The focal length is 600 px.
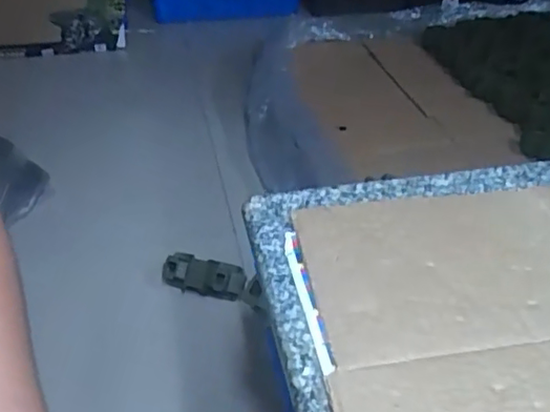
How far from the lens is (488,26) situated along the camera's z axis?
2232mm

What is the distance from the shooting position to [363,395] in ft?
1.00

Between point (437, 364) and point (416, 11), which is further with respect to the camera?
point (416, 11)

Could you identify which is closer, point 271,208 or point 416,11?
point 271,208

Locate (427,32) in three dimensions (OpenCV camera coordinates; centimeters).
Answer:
(59.0, -67.1, 229.6)

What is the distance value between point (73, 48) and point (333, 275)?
90.78 inches

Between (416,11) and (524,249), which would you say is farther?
(416,11)

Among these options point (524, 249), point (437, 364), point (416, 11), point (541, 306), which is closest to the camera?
point (437, 364)

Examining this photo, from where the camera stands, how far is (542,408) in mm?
299

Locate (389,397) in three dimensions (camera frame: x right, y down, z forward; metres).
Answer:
(0.058, 0.096, 0.303)

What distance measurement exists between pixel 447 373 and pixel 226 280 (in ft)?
3.35

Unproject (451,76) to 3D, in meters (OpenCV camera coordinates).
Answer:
(0.584, -0.428, 1.963)

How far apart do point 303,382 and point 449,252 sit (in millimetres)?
135

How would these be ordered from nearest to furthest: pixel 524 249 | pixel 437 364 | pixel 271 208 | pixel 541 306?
pixel 437 364
pixel 541 306
pixel 524 249
pixel 271 208

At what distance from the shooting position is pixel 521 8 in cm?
228.2

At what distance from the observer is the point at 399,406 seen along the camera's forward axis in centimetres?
30.0

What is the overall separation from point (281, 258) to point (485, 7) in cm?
213.9

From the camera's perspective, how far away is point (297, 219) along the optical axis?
0.41 meters

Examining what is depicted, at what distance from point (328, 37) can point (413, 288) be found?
1.91 meters

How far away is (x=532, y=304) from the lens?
13.90 inches

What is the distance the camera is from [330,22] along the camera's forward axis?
210.8 cm

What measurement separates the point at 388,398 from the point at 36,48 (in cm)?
240.5

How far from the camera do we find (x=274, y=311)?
35.9 centimetres
